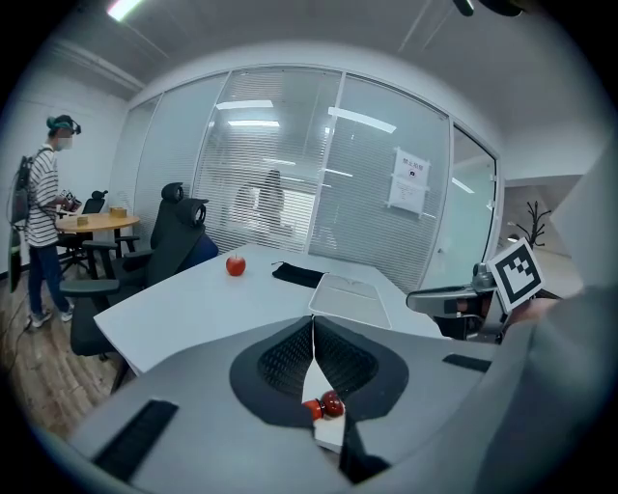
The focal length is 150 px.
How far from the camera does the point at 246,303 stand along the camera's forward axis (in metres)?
0.388

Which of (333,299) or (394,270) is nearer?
(333,299)

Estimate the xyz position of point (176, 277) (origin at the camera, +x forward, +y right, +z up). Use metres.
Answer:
(0.395, -0.461, -0.107)

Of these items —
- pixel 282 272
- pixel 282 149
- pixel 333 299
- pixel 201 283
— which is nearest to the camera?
pixel 333 299

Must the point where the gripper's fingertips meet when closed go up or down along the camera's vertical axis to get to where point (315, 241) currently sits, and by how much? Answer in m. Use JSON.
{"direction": "up", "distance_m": 0.087}

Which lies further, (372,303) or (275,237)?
(275,237)

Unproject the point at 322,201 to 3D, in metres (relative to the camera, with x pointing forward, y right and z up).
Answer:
(1.005, 0.084, 0.320)

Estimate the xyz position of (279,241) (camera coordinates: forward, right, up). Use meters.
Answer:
(1.062, -0.226, 0.034)

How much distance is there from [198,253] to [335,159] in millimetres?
1100

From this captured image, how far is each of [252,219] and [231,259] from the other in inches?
23.05

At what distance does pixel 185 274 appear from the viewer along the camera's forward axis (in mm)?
431

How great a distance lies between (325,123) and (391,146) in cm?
53.1

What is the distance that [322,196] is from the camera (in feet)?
3.275

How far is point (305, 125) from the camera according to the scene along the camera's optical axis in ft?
2.948

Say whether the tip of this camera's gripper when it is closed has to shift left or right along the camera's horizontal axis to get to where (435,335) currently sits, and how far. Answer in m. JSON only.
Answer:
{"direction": "right", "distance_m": 0.408}

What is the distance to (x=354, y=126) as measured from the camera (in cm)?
89.3

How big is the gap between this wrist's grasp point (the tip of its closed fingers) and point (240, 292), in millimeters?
406

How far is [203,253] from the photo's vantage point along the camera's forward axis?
85.8cm

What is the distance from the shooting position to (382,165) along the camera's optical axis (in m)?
0.946

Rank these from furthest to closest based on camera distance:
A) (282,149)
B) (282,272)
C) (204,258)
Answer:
(282,149) → (204,258) → (282,272)

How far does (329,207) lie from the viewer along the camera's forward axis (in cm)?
101.3

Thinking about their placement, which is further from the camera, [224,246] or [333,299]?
[224,246]

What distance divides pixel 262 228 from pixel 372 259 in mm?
867

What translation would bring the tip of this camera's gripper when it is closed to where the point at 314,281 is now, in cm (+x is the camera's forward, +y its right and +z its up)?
(52.1, 1.0, -10.1)

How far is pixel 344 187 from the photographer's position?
98.5 cm

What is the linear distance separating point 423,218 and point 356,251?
0.638 metres

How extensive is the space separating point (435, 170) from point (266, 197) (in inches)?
55.95
